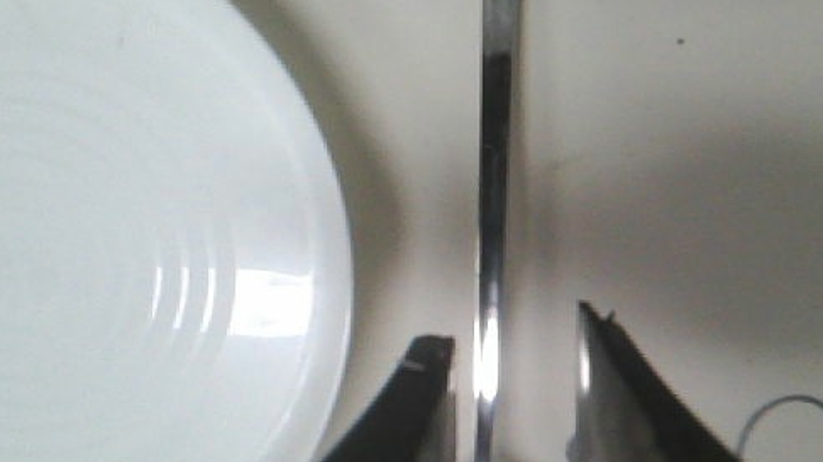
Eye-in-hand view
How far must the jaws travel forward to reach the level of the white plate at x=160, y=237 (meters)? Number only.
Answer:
0.092
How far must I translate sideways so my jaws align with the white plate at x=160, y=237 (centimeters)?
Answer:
left 9.0
